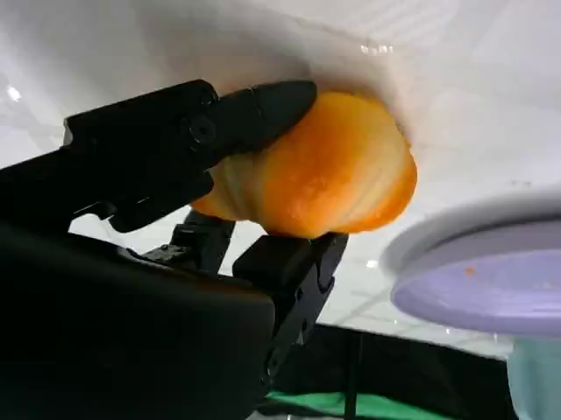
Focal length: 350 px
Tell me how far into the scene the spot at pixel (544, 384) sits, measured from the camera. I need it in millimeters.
The spot at pixel (544, 384) sits about 365 millimeters away.
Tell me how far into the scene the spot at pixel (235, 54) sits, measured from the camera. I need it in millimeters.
The spot at pixel (235, 54) sits about 122 millimeters away.
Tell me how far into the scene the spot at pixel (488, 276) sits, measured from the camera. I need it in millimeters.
The spot at pixel (488, 276) sits about 248 millimeters away.
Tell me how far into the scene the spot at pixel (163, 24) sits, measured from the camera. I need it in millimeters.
The spot at pixel (163, 24) sits about 115 millimeters away.
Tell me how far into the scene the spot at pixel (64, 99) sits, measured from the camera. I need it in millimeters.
The spot at pixel (64, 99) sits about 154 millimeters away.
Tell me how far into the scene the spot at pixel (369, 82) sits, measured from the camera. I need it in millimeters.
The spot at pixel (369, 82) sits about 123 millimeters away.
